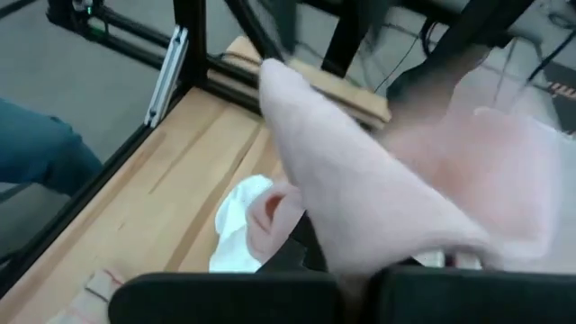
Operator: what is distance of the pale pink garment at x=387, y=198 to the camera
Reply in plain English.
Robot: The estimated depth of the pale pink garment at x=387, y=198 from the camera is 76 mm.
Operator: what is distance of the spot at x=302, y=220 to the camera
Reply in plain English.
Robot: The estimated depth of the spot at x=302, y=220 from the camera is 86 mm.
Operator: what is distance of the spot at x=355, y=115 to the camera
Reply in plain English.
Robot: The estimated depth of the spot at x=355, y=115 from the camera is 550 mm.
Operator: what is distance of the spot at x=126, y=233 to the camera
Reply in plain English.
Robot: The estimated depth of the spot at x=126, y=233 from the camera is 358 mm.
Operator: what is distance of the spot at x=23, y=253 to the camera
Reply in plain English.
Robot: The estimated depth of the spot at x=23, y=253 from the camera is 322 mm.
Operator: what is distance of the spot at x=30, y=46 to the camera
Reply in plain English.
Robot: The estimated depth of the spot at x=30, y=46 from the camera is 1510 mm.
